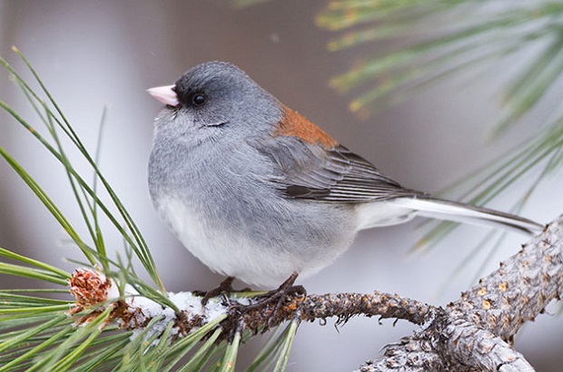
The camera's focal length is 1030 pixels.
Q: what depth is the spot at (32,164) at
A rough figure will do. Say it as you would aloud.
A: Fifty-one centimetres
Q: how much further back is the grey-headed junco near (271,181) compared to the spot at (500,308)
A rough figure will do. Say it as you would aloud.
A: Eight centimetres
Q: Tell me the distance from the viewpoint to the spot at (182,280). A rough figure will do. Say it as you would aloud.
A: Forty-nine centimetres
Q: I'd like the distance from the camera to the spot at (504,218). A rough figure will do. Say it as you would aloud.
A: Thirty-five centimetres
